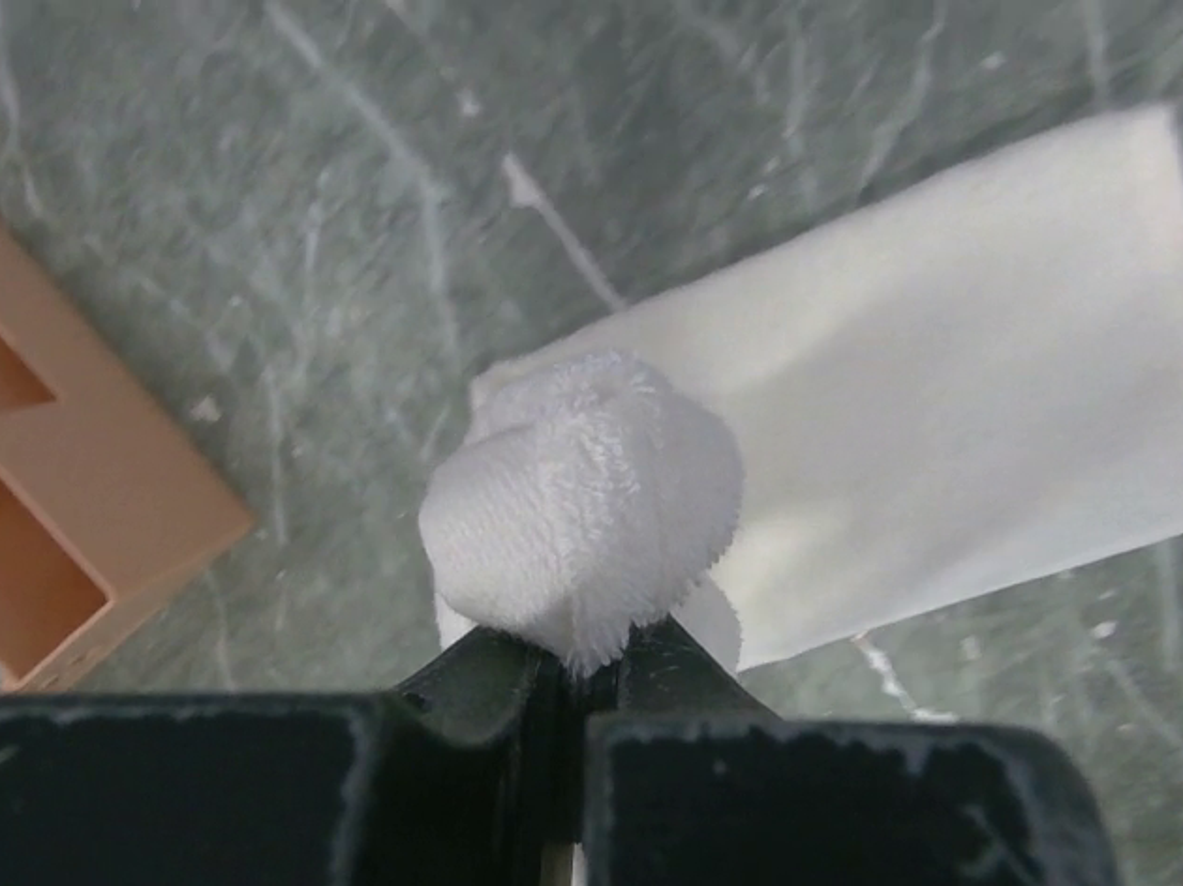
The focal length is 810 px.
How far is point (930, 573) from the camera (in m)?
0.328
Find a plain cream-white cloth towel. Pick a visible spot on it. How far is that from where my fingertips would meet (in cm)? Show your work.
Where the fingertips would meet: pixel (601, 550), depth ~ 14.9 cm
Plain cream-white cloth towel: pixel (954, 361), depth ~ 30.6 cm
Forward = object depth - fingertip depth = 30.6 - 14.9 = 15.7 cm
Right of the fingertips ~ 12.7 cm
Down from the fingertips ~ -5.3 cm
Distance = sqrt(forward**2 + right**2 + down**2) = sqrt(15.7**2 + 12.7**2 + (-5.3)**2) = 20.9 cm
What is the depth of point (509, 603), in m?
0.097
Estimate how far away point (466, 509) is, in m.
0.102
